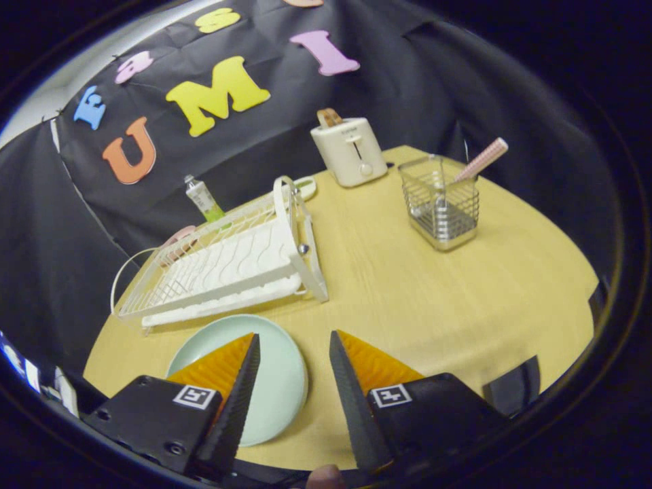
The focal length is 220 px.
Say the depth of the pale green plate at pixel <278, 379>. I need it in cm. Answer: 17.4 centimeters
Say the depth of the white dish rack at pixel <223, 269>. I need it in cm. Answer: 39.1 centimeters
Say the depth of the wooden table at pixel <434, 299>. I need it in cm. Answer: 20.1 centimeters
Say the depth of pixel <363, 157>. I need it in cm. Answer: 43.6 centimeters
Say the depth of pixel <337, 162>. I need it in cm. Answer: 45.6 centimeters
Say the depth of the small tube at pixel <203, 198>. I need it in cm. Answer: 52.5 centimeters
For this image, determine the depth of the cream toaster at pixel <348, 150>. I need it in cm. Answer: 42.8 centimeters
